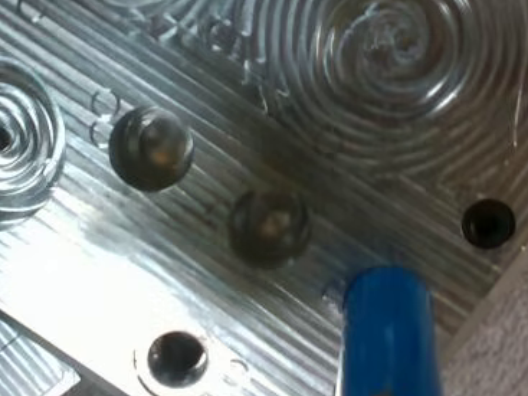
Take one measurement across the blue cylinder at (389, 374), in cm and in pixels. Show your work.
Actual size ≈ 1.8 cm
Edge pixels: (338, 382), (438, 368)
Size in the image = √((438 - 338)² + (382 - 368)²) = 101 px
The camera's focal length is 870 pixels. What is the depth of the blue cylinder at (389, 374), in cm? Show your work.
Distance = focal length × actual size / size in the image = 870 × 1.8 / 101 = 15.5 cm
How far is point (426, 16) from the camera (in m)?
0.180
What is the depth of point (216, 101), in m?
0.187
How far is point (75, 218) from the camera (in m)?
0.196
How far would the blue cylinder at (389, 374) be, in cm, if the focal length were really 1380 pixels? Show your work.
Distance = focal length × actual size / size in the image = 1380 × 1.8 / 101 = 24.6 cm
